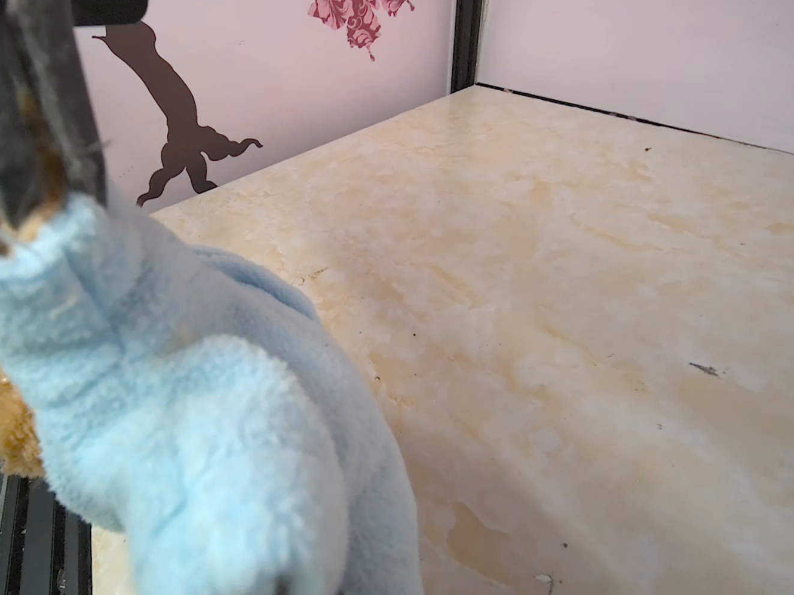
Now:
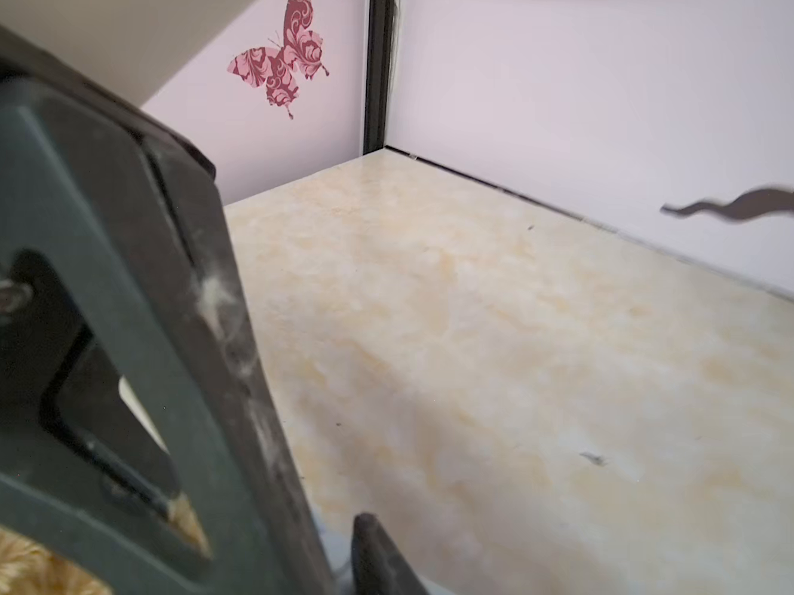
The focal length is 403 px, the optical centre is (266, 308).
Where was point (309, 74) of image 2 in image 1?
[392, 11]
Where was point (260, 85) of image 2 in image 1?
[341, 27]
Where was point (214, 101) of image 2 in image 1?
[295, 47]
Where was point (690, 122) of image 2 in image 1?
out of view
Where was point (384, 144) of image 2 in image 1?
[475, 81]
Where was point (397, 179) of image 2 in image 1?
[488, 114]
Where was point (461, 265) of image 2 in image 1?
[558, 191]
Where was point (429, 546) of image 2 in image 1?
[506, 437]
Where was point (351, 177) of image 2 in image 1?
[437, 116]
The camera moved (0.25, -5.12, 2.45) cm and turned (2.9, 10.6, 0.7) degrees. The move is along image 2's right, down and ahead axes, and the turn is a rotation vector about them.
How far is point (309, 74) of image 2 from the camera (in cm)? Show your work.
Same point in image 1: (392, 11)
Lens distortion: small, but non-square pixels can throw off triangulation
Depth: about 68.4 cm
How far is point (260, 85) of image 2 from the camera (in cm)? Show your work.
Same point in image 1: (341, 27)
Lens distortion: small, but non-square pixels can throw off triangulation
Depth: about 65.2 cm
